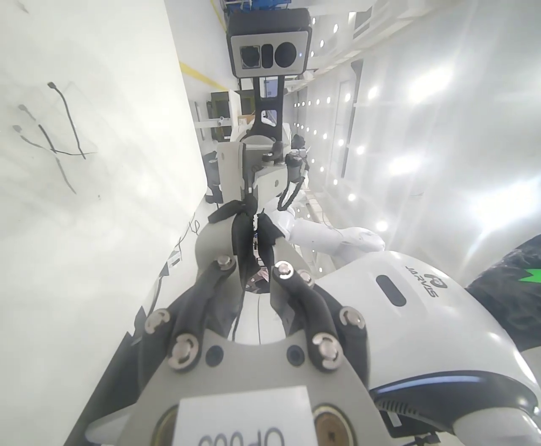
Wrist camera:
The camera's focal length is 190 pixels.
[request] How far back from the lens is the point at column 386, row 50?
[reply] About 436.6 cm
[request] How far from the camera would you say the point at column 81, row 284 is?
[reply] About 24.8 cm
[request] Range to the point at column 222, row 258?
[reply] About 9.6 cm
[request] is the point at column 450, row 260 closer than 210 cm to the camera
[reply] No
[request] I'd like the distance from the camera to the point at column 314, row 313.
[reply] About 7.0 cm
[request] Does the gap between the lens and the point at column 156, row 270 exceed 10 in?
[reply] Yes
